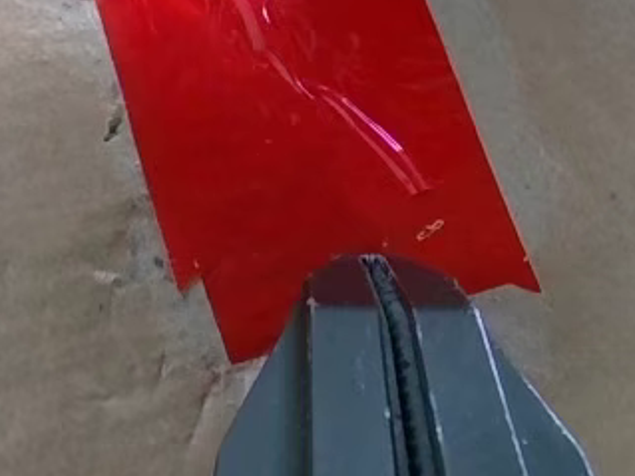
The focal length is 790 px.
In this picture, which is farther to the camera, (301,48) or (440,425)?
(301,48)

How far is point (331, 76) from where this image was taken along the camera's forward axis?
0.122 meters

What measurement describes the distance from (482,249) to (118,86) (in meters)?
0.059

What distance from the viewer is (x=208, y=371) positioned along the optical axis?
10.2 centimetres

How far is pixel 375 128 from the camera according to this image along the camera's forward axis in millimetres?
122

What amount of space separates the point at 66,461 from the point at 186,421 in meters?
0.015

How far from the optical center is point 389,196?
0.389 feet

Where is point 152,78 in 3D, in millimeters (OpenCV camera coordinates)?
(-24, -23, 113)

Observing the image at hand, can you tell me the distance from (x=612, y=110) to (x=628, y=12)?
22 millimetres

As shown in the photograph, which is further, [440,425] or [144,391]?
[144,391]

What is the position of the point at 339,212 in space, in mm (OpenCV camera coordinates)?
(3, -4, 115)

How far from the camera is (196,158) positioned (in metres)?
0.112

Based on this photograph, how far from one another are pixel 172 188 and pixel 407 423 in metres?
0.056

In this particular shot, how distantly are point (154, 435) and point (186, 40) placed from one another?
57 millimetres

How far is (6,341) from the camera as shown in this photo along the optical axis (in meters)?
0.097

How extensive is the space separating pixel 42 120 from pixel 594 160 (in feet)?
0.286

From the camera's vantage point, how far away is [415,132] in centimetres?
12.4

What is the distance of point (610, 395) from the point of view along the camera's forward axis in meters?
0.117

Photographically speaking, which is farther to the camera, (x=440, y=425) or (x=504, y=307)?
(x=504, y=307)

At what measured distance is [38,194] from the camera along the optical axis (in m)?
0.105

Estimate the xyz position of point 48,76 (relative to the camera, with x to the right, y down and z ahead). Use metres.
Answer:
(-0.038, -0.023, 0.109)
